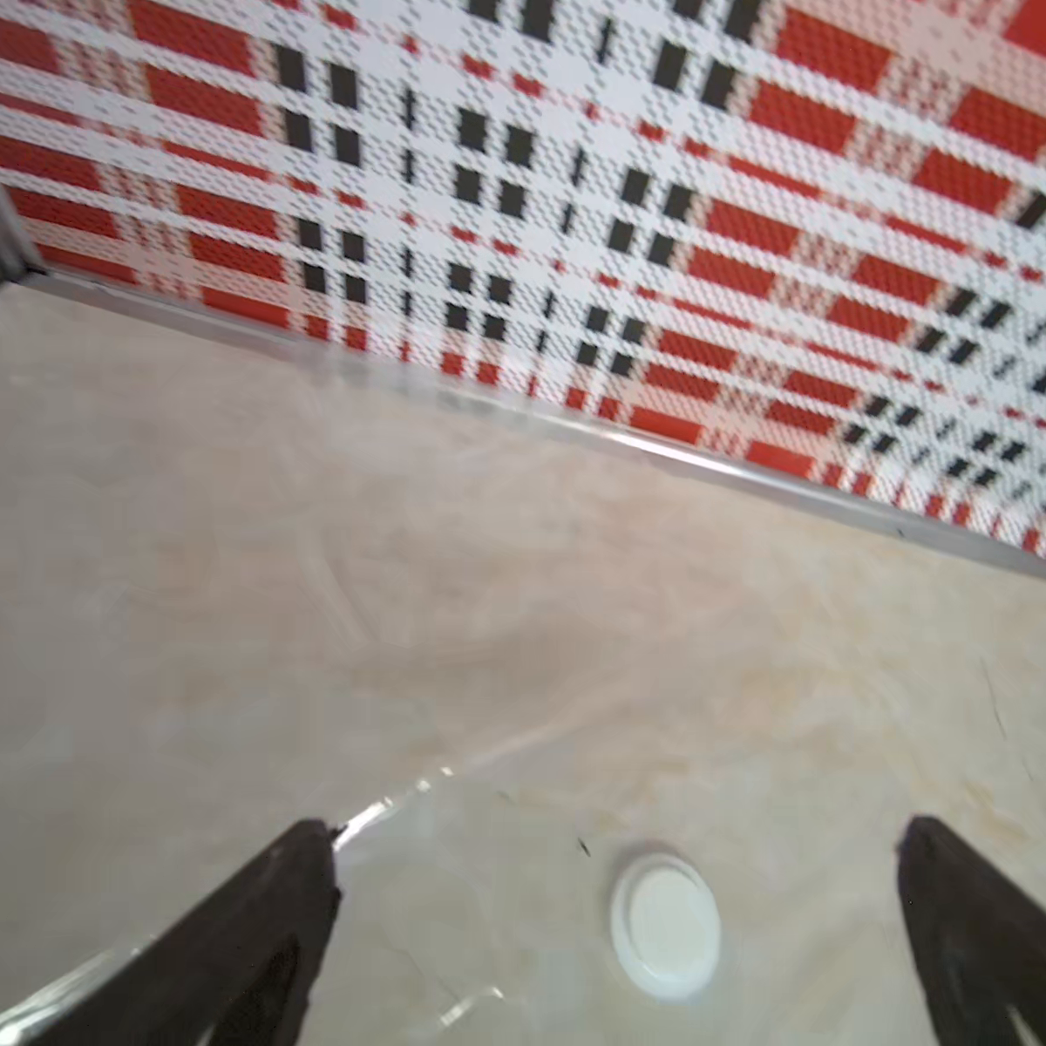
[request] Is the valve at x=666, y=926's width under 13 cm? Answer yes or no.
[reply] yes
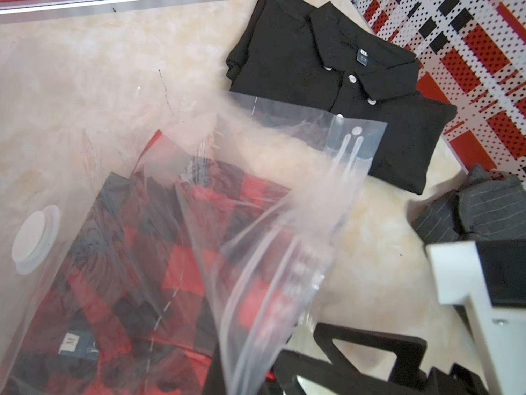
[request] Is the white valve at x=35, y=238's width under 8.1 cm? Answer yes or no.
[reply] yes
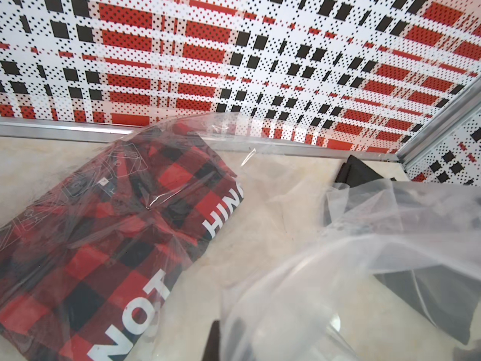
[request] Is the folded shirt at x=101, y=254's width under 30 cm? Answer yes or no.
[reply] yes
